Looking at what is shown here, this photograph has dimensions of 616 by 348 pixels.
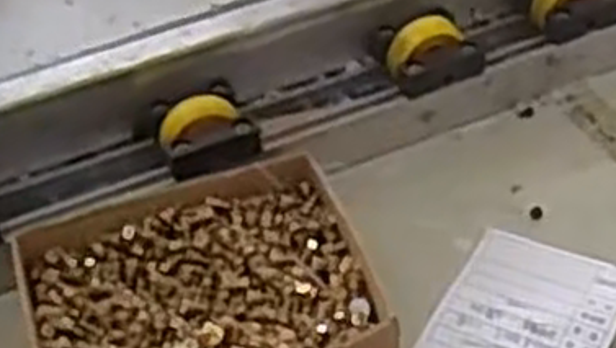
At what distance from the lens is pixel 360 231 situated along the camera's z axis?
660 mm

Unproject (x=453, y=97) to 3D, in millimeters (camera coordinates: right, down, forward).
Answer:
(88, -46, 713)

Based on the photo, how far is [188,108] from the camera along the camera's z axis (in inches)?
26.37

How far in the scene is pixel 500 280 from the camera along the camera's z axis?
24.90 inches

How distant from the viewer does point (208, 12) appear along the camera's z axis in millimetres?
691

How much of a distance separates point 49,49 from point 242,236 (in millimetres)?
158

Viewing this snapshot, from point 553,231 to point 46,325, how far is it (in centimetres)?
28.0

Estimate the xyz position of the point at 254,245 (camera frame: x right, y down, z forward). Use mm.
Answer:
(-28, 38, 629)

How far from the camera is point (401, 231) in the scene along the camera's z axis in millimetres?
663

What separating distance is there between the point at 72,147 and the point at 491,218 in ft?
0.790

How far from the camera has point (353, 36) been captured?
2.358 ft

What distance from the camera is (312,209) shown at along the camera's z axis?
0.639 meters

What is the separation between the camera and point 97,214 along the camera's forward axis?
64.7 centimetres

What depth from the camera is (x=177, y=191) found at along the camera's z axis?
65.0cm

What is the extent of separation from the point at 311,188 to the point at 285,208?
0.062ft

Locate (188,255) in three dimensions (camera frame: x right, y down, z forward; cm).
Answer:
(-6.3, 4.3, 62.8)

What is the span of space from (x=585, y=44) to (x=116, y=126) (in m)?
0.292
